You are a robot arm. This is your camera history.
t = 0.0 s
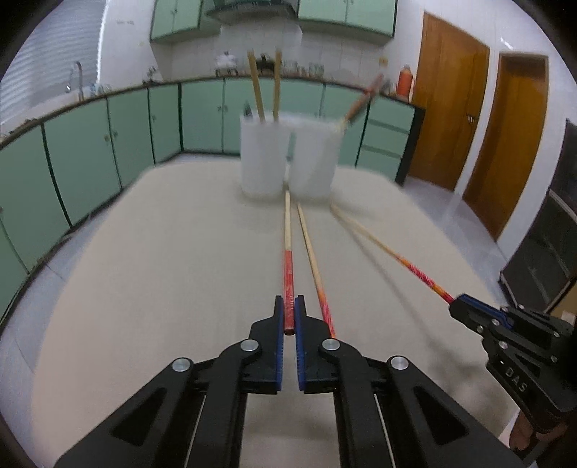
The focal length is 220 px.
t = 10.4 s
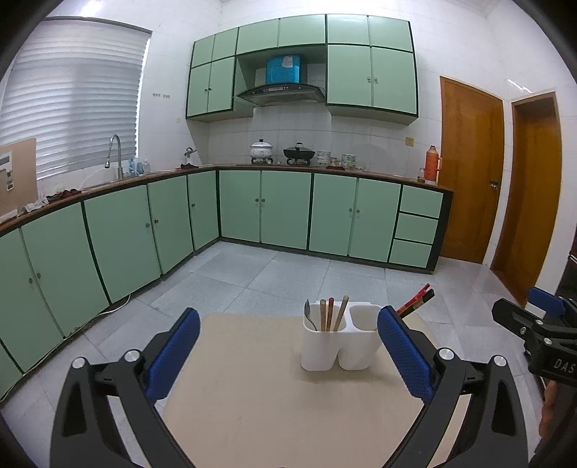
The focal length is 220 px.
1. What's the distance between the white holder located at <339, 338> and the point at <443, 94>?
Roughly 251.9 centimetres.
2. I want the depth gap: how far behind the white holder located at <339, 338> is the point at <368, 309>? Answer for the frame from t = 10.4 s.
Roughly 5.3 centimetres.
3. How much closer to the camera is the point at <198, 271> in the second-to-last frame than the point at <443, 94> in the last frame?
121.7 centimetres.
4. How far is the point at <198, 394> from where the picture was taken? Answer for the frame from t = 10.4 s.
Roughly 29.4 centimetres.
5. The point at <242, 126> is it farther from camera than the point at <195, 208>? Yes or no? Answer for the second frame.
Yes.
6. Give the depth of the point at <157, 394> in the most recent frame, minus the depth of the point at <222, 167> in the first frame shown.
-35.3 centimetres.
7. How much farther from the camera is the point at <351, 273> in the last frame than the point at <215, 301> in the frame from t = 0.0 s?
152.9 centimetres.
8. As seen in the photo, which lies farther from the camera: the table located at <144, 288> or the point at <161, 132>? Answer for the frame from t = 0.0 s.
The point at <161, 132>.
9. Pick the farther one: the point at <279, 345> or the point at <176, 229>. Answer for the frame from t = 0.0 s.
The point at <176, 229>.
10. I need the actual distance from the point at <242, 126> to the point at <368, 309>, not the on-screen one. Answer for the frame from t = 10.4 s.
Roughly 248.6 centimetres.
